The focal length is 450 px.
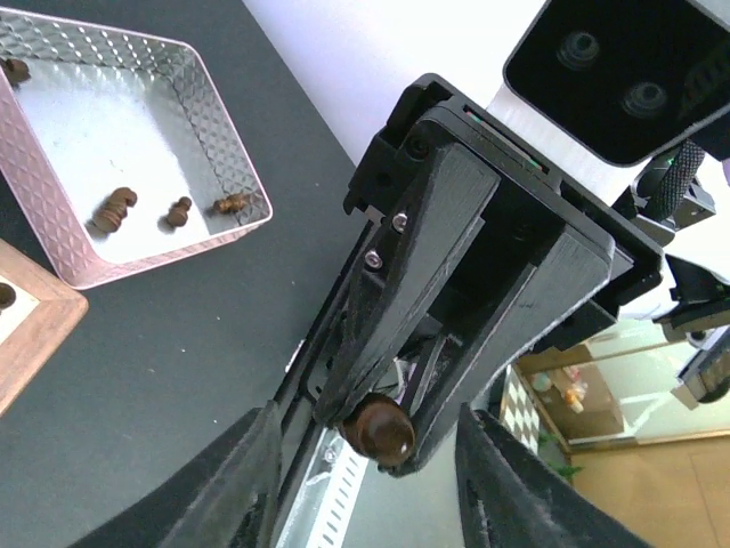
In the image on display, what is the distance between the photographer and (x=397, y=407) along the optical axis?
10.5cm

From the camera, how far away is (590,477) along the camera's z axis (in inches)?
133.64

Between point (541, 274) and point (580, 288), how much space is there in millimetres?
12

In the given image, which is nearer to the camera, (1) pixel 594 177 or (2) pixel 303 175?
(1) pixel 594 177

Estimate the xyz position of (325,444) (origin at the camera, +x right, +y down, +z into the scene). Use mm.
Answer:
(-40, 160, 427)

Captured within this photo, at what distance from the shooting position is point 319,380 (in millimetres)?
443

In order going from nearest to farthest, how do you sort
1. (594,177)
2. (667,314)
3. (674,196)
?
1. (594,177)
2. (674,196)
3. (667,314)

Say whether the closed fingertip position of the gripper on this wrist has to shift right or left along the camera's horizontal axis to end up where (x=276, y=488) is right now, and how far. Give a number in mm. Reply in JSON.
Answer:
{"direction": "left", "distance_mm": 20}

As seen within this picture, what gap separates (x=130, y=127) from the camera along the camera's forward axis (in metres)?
0.37

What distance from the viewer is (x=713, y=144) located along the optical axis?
10.4 cm

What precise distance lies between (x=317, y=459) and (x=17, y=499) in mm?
231

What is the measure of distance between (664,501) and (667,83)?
3.76 meters

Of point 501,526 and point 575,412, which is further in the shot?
point 575,412

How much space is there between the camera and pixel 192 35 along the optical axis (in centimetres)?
47.2

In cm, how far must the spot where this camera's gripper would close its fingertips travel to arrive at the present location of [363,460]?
40.2

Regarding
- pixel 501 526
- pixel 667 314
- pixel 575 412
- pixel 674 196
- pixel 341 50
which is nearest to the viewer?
pixel 501 526

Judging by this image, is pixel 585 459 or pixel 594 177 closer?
pixel 594 177

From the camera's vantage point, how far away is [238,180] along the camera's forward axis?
420 millimetres

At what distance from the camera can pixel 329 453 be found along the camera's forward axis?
42.7 centimetres

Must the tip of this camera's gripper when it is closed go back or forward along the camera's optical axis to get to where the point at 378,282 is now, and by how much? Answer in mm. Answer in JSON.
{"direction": "forward", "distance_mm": 54}

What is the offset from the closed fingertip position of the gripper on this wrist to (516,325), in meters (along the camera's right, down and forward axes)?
(0.037, -0.021, 0.017)

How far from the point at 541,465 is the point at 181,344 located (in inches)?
12.97

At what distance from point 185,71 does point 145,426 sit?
1.028ft

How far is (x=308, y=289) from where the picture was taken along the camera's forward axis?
1.606 feet

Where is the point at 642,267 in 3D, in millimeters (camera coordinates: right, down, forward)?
(89, -3, 143)

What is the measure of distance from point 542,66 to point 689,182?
162mm

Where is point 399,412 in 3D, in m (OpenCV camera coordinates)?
(0.008, 0.031, 0.103)
